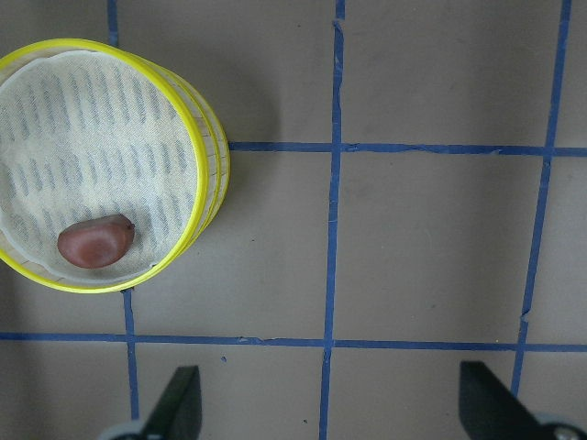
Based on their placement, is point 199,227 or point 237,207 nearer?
point 199,227

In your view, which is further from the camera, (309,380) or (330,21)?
(309,380)

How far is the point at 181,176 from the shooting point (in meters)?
0.394

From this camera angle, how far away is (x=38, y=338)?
533 mm

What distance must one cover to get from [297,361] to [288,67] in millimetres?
350

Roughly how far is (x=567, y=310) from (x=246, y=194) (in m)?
0.409

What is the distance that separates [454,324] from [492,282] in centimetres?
6.7

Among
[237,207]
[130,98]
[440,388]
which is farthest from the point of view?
[440,388]

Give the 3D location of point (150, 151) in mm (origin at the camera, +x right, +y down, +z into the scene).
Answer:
(-132, -64, 391)

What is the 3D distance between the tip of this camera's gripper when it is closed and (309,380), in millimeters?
406

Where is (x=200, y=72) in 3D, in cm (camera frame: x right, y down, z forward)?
(-10.2, -16.1, 46.1)

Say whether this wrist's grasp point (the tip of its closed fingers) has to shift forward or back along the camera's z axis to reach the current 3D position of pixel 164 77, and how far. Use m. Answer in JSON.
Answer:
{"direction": "forward", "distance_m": 0.202}

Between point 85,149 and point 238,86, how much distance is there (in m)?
0.169

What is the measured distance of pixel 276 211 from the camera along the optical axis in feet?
1.617

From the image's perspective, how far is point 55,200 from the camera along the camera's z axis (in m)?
0.402

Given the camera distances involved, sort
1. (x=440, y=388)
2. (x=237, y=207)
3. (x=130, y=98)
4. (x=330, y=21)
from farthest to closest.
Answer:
1. (x=440, y=388)
2. (x=237, y=207)
3. (x=330, y=21)
4. (x=130, y=98)

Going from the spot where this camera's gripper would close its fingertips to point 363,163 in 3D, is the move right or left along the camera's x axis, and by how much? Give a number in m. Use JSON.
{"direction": "right", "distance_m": 0.065}

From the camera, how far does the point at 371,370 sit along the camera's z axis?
0.535 meters

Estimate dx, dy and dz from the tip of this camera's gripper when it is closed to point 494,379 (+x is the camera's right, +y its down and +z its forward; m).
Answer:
(0.049, -0.009, -0.031)

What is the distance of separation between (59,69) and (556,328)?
1.980ft

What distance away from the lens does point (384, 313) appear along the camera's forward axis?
0.518m

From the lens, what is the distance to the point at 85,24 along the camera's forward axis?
45.2 cm

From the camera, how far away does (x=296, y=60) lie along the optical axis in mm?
457

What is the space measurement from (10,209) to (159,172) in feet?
0.473

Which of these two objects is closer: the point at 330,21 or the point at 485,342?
the point at 330,21

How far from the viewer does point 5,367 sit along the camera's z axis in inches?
21.36

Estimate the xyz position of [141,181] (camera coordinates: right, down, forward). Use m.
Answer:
(-0.143, -0.037, 0.399)
